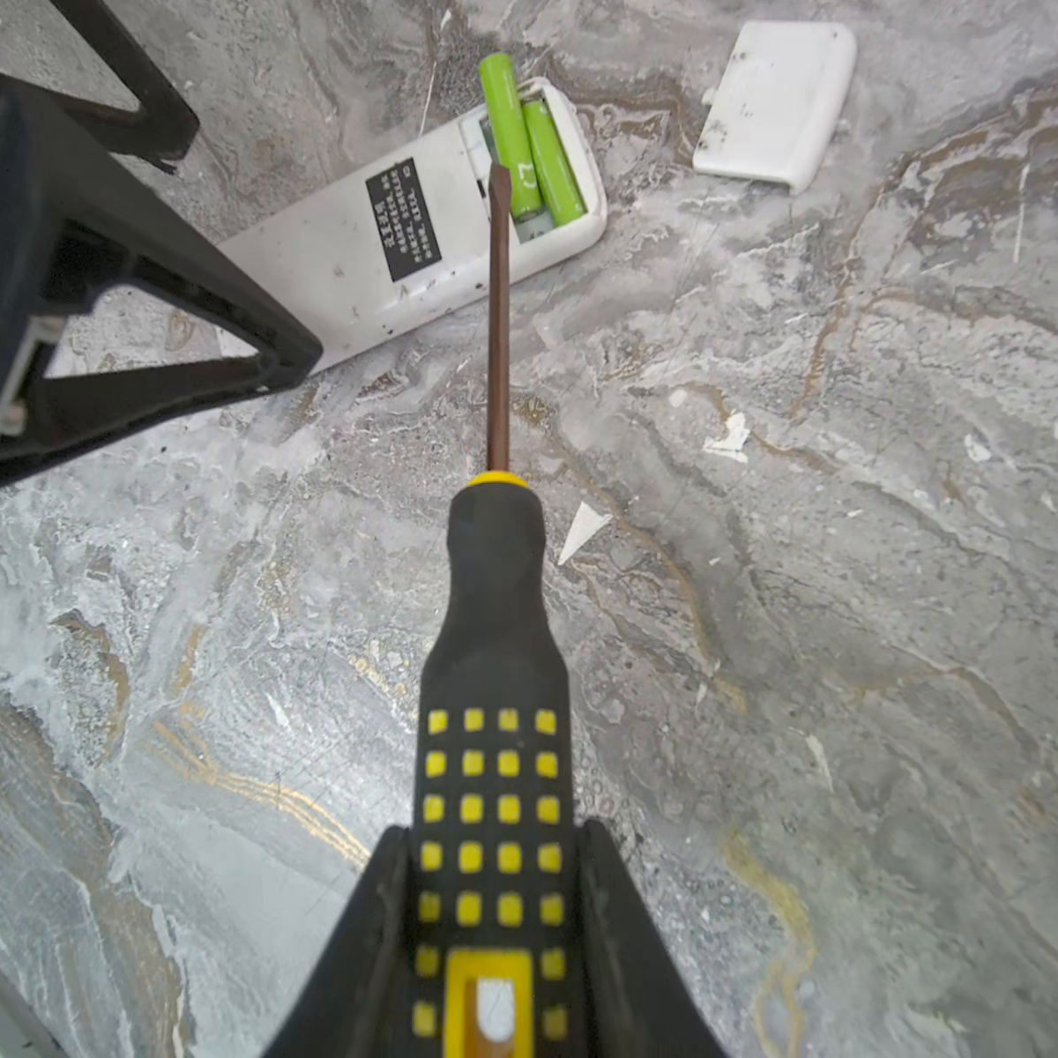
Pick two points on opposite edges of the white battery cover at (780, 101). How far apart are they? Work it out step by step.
Physical span ≈ 3.7 cm
Opposite edges: (719, 82), (838, 120)
Span in the image = √((838 − 719)² + (120 − 82)²) = 125 px
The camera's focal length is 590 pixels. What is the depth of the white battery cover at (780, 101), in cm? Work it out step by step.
Depth = focal length × physical span / span in the image = 590 × 3.7 / 125 = 17.5 cm
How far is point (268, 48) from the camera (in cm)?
23.6
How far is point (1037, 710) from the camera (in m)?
0.144
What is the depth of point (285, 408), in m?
0.208
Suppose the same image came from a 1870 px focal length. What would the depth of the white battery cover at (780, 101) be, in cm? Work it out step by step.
Depth = focal length × physical span / span in the image = 1870 × 3.7 / 125 = 55.4 cm
